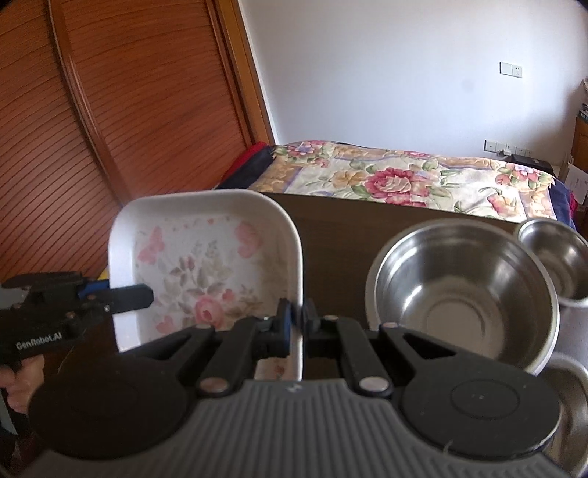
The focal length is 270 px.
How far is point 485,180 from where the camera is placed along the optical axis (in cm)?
90.6

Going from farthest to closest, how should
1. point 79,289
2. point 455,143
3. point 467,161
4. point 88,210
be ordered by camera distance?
point 455,143
point 467,161
point 88,210
point 79,289

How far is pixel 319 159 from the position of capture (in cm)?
122.7

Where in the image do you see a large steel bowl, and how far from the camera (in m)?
[459,294], 0.221 m

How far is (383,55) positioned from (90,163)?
1.75 metres

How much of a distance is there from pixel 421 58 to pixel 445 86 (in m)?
0.25

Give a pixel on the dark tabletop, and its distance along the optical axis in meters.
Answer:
(342,235), 0.321 meters

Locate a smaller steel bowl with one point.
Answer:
[559,257]

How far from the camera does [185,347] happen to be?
0.232 ft

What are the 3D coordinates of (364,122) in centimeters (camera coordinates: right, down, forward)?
(48.7, -87.3, 185.5)

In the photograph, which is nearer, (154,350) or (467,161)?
(154,350)

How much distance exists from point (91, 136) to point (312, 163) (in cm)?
91.7

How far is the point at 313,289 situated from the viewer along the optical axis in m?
0.27

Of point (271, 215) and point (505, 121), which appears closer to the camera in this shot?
point (271, 215)

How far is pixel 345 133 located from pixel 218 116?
48.24 inches

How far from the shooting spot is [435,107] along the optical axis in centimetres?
152.3

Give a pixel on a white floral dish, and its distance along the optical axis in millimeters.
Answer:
[206, 265], 151 millimeters

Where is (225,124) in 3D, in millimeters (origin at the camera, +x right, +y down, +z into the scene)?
(-323, -503, 1076)

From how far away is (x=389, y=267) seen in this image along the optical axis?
8.42 inches

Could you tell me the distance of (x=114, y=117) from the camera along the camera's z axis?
24.68 inches

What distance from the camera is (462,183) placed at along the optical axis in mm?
929
